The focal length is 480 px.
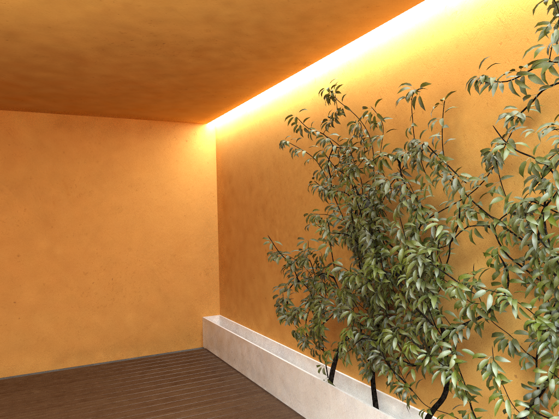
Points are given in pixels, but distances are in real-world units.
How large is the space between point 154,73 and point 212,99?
3.44 ft

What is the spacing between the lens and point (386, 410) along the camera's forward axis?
137 inches

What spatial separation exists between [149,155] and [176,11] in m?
3.41

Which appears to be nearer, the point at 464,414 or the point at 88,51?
the point at 464,414

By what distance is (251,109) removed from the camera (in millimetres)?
5550

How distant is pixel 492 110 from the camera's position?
268 centimetres

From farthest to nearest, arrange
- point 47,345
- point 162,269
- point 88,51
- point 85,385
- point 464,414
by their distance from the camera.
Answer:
point 162,269
point 47,345
point 85,385
point 88,51
point 464,414

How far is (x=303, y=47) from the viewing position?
3701mm

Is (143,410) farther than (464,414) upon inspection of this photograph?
Yes

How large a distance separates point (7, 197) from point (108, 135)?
1343mm

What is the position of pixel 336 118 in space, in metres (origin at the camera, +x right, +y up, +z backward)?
(0.43, 0.69, -3.67)

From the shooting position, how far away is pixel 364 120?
12.1 feet

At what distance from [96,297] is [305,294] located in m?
2.82

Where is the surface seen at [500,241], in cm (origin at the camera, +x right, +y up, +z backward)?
(121, -18, -265)

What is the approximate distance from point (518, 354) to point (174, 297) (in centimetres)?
468

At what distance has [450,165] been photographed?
2.95 meters

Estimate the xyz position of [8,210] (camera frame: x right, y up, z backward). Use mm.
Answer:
(-3064, -15, -5474)

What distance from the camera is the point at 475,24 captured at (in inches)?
109

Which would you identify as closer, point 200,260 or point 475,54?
point 475,54

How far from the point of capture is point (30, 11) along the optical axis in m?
2.96

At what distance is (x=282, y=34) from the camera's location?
11.2 feet

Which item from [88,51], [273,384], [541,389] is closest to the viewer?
[541,389]

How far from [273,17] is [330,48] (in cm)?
75
